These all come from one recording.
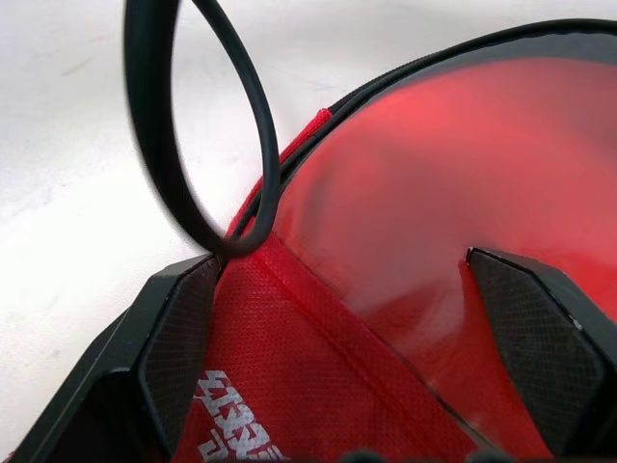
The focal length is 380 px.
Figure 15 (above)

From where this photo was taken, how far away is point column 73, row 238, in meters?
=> 0.138 m.
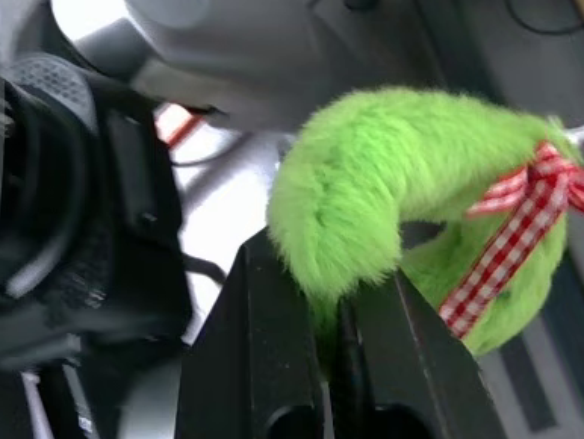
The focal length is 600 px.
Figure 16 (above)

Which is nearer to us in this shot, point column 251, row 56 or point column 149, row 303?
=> Point column 149, row 303.
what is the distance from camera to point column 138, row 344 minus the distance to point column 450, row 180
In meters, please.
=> 0.080 m.
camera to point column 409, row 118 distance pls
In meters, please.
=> 0.089 m.
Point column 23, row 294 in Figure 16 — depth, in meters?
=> 0.163 m.
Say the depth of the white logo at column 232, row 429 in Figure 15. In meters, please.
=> 0.085 m.
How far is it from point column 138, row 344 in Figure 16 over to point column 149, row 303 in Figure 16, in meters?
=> 0.014 m.
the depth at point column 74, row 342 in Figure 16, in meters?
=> 0.172 m.
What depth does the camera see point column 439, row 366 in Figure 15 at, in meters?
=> 0.093 m.
